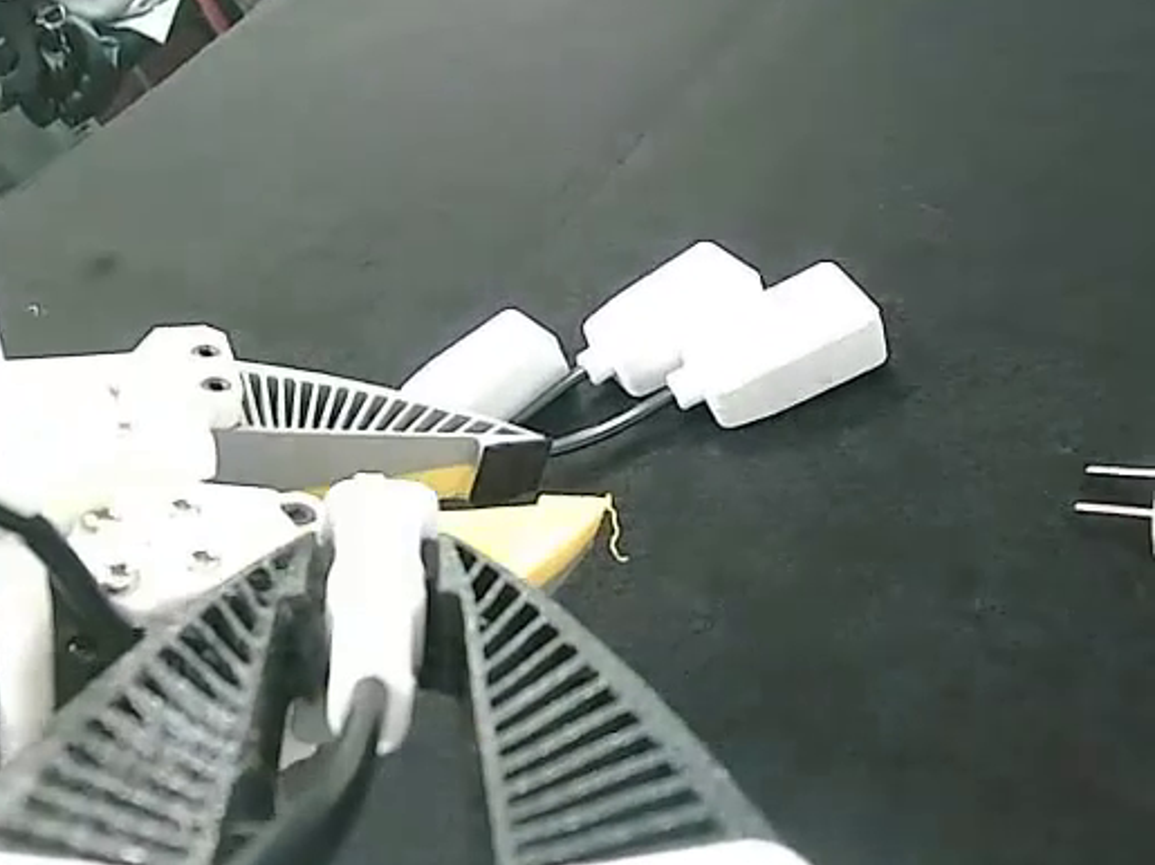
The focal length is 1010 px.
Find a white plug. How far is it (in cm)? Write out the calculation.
Position in the image: (380, 642)
Edge pixels: (326, 615), (424, 615)
Apparent size = 424 - 326 = 98 px
Actual size: about 1.2 cm
Distance = focal length * actual size / apparent size = 1010 * 1.2 / 98 = 12.4 cm
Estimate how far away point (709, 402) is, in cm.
27.4
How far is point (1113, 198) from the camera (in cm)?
27.5
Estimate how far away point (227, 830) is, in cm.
8.5
